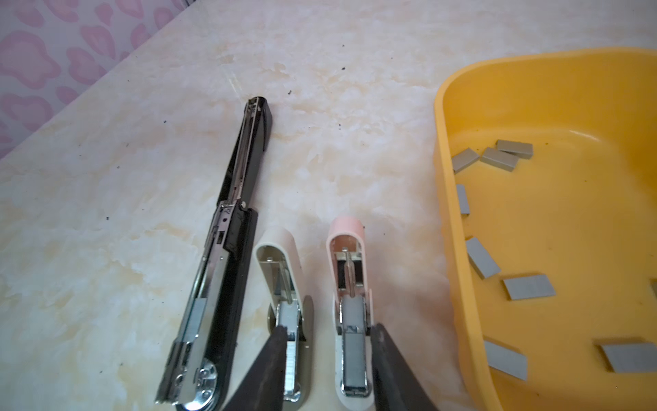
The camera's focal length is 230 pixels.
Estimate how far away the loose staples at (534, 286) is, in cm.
14.6
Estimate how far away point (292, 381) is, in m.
0.145
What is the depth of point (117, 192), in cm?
28.5
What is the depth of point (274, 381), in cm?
7.8
